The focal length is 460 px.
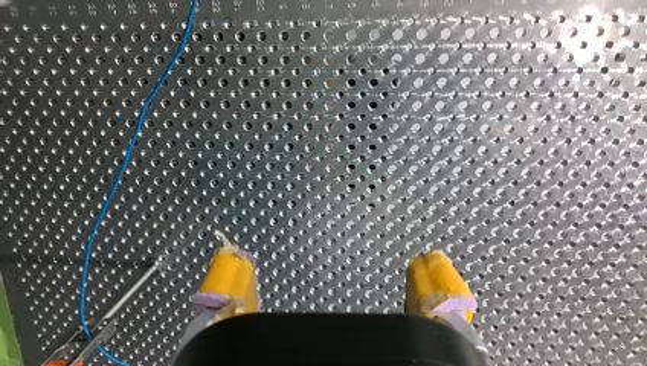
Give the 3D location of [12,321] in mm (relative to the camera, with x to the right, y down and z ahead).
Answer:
(-392, 157, 576)

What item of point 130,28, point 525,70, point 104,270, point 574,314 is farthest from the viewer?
point 104,270

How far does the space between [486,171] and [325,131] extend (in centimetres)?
15.3

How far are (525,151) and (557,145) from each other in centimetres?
2.6

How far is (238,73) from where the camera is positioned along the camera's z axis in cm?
42.5

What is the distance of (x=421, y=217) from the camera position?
1.489ft

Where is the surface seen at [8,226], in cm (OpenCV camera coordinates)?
(-36.1, 3.5, 52.4)

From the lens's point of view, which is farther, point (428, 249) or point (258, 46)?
point (428, 249)

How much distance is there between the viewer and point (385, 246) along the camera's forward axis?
1.535 feet

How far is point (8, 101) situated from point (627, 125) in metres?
0.586

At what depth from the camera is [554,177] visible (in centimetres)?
41.9

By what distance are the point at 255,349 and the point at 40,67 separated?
47.7 cm

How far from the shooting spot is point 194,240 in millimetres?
497

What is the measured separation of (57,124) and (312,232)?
283 mm

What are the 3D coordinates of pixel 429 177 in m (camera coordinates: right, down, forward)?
(0.099, -0.017, 0.436)

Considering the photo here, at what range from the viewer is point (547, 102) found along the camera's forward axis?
1.304ft

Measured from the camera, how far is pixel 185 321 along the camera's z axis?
0.538m

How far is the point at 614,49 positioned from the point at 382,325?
390mm

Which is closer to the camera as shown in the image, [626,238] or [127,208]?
[626,238]

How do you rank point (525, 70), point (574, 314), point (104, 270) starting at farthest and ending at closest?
point (104, 270) → point (574, 314) → point (525, 70)

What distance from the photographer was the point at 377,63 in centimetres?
40.4

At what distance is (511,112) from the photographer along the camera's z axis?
40.4 cm

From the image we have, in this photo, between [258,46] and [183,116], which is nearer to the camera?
[258,46]
